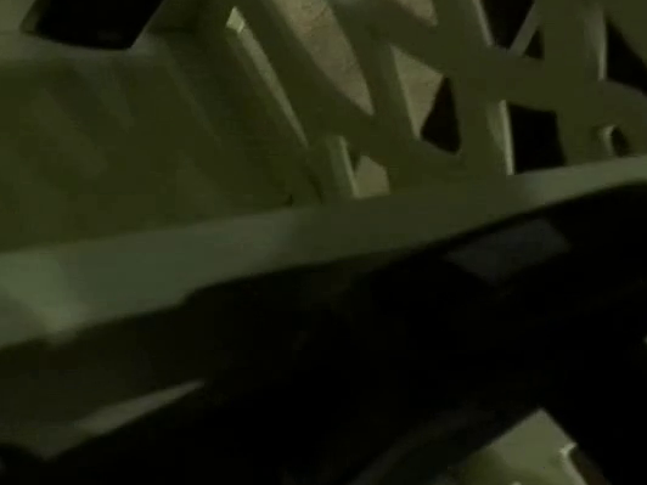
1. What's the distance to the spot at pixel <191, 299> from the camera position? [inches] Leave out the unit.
5.9
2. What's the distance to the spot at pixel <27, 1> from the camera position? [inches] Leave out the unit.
18.1
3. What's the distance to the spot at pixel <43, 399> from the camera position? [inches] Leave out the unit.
5.5
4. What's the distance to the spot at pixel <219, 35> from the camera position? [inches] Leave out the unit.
21.2
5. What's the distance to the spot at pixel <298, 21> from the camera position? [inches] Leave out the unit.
19.9
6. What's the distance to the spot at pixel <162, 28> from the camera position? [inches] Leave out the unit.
21.1
